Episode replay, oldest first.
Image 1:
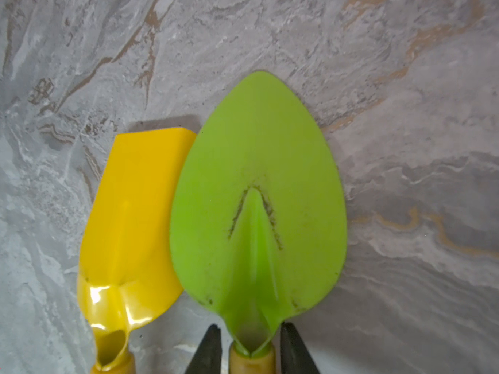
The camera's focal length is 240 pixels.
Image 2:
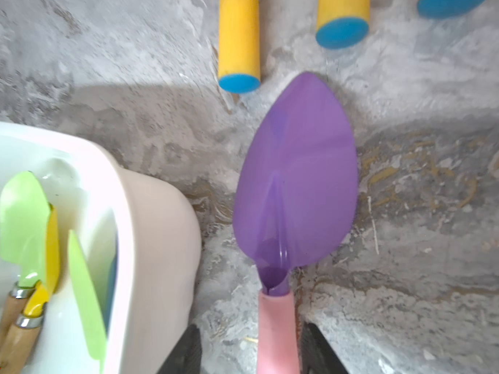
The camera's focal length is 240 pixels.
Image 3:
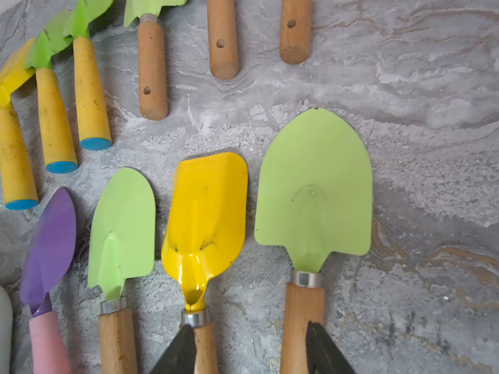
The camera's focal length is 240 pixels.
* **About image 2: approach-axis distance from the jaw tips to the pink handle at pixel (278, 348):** 1 cm
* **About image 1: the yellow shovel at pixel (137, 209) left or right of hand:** left
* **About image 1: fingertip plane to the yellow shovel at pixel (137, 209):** 3 cm
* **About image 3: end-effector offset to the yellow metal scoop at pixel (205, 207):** 4 cm left, 1 cm up, 9 cm forward
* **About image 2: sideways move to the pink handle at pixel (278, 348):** 1 cm right
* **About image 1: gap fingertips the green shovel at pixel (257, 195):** 5 cm
